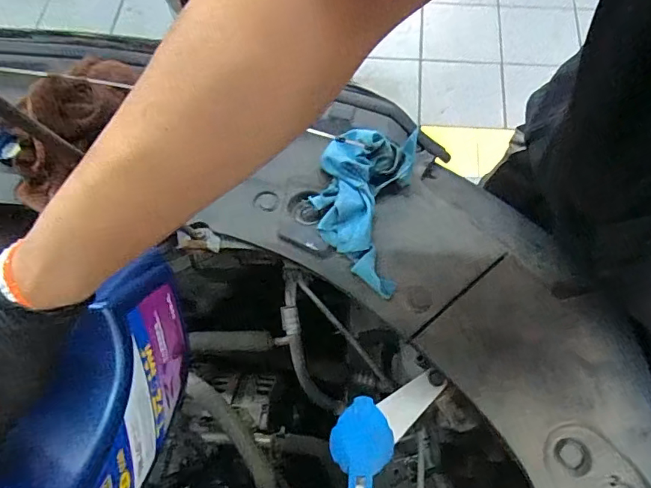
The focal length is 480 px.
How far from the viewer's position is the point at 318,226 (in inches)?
19.21

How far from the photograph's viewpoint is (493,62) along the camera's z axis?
174.6cm

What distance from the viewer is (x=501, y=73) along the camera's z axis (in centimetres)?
176.4

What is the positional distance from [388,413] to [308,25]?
0.33 meters

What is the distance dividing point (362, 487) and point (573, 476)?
17.6 cm

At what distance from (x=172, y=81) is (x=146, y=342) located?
0.24 metres

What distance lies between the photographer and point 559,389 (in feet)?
1.34

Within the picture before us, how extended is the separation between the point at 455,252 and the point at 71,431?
0.36 metres

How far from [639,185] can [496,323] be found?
0.18 m

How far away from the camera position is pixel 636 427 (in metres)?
0.39

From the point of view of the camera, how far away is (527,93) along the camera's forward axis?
5.921ft

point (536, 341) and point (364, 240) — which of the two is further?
point (364, 240)

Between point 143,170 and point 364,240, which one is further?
point 364,240

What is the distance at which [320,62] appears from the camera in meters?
0.29

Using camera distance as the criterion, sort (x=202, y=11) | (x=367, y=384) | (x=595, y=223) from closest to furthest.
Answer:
(x=202, y=11)
(x=595, y=223)
(x=367, y=384)

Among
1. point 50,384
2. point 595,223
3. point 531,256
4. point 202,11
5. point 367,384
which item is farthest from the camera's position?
point 367,384

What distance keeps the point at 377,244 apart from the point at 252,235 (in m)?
0.13

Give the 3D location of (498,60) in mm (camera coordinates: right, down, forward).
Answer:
(646, -687, 1745)

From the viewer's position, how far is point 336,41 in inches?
11.44

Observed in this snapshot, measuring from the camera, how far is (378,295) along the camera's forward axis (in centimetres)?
46.2

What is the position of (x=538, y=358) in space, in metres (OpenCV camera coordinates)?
(0.195, 0.104, 0.422)

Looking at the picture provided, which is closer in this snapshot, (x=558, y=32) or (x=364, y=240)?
(x=364, y=240)

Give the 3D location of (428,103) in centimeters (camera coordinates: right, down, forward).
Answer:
(37.7, -51.4, 173.0)
